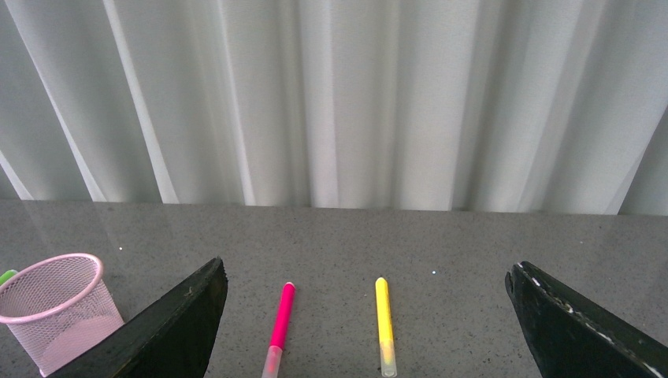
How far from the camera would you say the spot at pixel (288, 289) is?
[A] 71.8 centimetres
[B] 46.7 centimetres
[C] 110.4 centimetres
B

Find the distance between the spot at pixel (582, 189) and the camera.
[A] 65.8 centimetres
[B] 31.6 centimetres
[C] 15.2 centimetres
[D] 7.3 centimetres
A

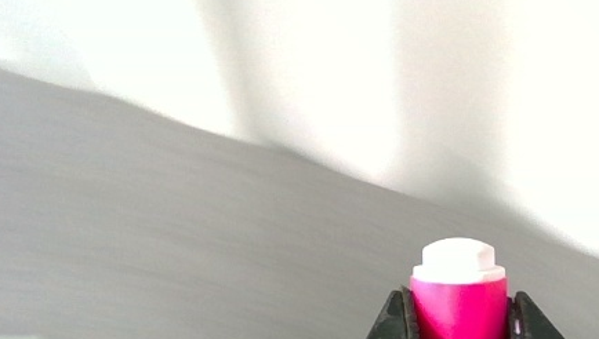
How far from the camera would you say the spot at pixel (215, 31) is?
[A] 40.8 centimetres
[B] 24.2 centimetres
A

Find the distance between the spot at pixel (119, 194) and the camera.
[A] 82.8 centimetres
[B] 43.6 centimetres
B

